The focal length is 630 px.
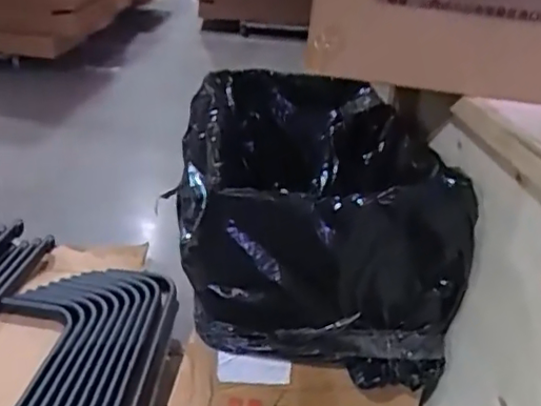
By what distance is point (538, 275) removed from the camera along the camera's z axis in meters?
0.701

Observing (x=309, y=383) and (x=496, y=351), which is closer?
(x=496, y=351)

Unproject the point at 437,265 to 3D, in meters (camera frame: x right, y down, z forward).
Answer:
(0.215, 0.081, 0.821)

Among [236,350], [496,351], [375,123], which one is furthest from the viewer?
[375,123]

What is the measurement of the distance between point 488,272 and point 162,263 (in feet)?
3.790

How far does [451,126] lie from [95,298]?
0.930 m

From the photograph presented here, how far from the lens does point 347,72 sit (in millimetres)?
860

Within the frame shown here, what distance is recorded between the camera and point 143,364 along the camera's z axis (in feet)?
4.586

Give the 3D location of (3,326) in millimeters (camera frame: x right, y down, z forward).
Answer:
(-622, 288, 1448)

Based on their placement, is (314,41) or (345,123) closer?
(314,41)

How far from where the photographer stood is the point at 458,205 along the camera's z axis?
0.804 metres

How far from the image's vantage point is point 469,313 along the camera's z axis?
2.814 feet

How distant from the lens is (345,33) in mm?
838

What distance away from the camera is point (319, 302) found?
2.625 feet

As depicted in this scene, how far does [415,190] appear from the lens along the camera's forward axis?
31.27 inches

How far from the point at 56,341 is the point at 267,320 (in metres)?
0.760

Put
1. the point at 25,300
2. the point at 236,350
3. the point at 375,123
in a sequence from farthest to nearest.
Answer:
the point at 25,300 → the point at 375,123 → the point at 236,350

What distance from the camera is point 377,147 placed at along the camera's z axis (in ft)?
3.556

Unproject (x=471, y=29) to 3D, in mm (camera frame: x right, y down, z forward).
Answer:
(259, -224, 813)

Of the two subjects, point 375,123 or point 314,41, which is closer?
point 314,41

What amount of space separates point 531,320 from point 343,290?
8.40 inches

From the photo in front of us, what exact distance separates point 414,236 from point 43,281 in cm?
114.0

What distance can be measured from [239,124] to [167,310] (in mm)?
544
